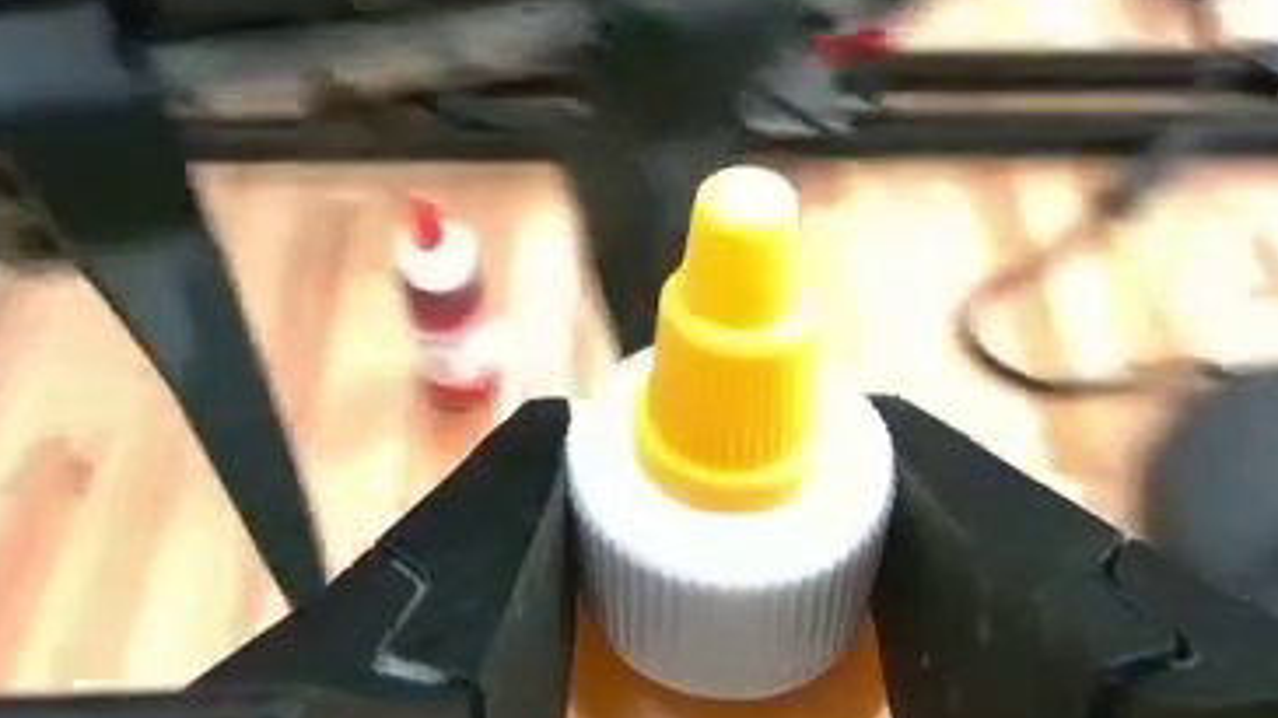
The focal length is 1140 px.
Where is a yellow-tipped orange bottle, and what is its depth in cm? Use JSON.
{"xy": [730, 446], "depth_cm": 8.5}
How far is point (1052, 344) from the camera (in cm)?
53.7
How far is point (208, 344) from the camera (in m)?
0.147
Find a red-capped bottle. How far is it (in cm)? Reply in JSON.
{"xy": [435, 253], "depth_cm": 45.9}
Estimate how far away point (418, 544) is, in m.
0.075
